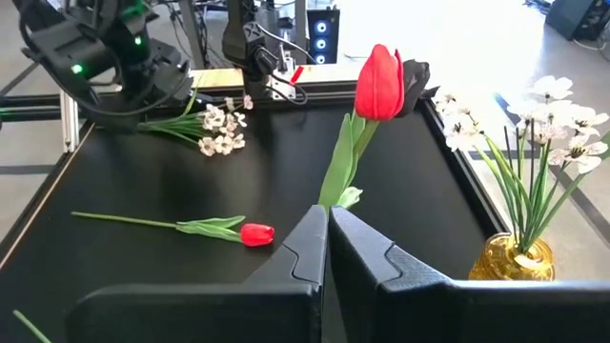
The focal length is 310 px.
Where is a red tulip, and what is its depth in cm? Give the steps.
Pixel: (379, 87)
Endpoints: (377, 120), (385, 46)
Size in pixels = √((385 - 377)² + (120 - 46)²) = 74 px
True size ≈ 4.4 cm
Distance from the camera = focal length · true size / size in pixels = 310 · 4.4 / 74 = 18.4 cm
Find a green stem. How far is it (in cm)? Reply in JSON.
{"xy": [105, 217], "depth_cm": 49.6}
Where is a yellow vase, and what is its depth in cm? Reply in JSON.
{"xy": [500, 265], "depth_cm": 35.5}
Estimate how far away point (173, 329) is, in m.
0.035
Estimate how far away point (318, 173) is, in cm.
55.7
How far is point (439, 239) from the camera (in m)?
0.462
